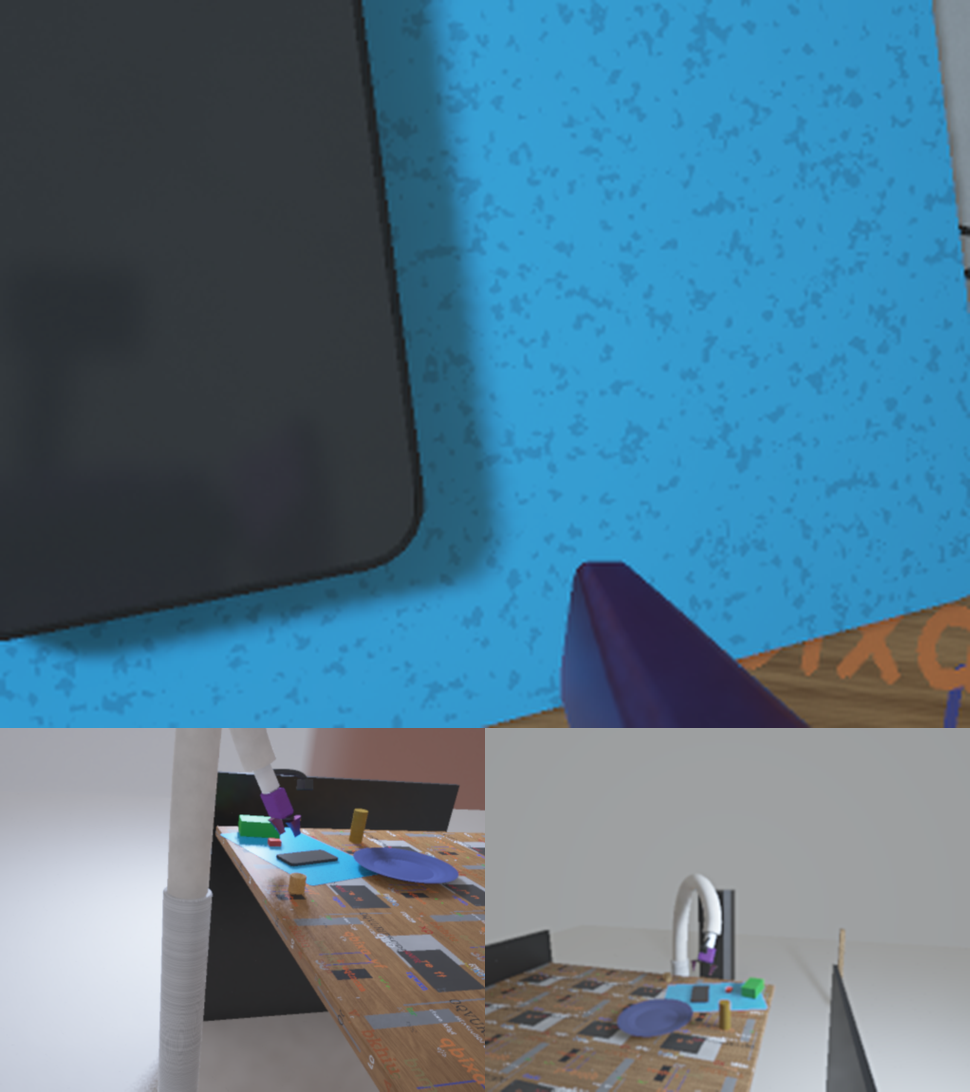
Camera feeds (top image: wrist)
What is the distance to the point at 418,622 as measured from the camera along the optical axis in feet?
0.57

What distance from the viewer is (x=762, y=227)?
19.1 cm

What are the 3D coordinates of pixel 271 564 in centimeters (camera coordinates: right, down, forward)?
(-3.1, 2.9, 15.6)

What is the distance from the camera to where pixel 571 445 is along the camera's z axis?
18.1cm

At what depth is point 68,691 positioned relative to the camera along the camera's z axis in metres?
0.15

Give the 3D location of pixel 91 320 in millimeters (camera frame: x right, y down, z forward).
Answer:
(-54, -6, 146)

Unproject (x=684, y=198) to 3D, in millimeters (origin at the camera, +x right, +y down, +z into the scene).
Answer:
(32, -27, 186)

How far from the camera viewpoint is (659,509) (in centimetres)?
18.7

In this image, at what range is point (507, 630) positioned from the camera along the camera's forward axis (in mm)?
178

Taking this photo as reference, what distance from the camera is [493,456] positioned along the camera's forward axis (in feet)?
0.58

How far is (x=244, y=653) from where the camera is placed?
0.536 ft

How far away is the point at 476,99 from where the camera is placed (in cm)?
17.2
